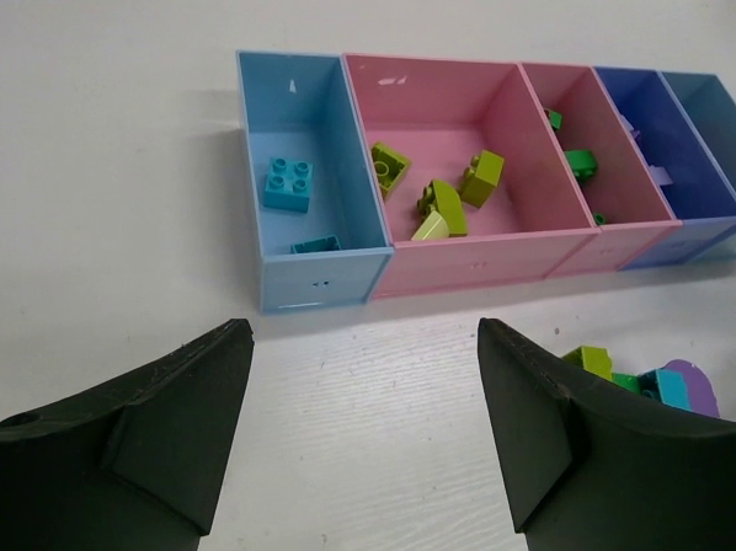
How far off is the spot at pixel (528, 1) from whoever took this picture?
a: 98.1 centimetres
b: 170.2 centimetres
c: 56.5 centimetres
c
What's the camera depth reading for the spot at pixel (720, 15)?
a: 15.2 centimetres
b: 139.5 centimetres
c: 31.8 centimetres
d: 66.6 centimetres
d
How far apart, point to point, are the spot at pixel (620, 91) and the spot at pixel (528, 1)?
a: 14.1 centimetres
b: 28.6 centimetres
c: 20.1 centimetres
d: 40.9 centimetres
c
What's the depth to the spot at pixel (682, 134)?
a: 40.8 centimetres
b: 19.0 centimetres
a
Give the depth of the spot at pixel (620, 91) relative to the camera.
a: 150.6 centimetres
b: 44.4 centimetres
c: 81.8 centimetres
b
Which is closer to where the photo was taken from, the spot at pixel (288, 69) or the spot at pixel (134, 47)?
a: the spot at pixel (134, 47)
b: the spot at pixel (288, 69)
b
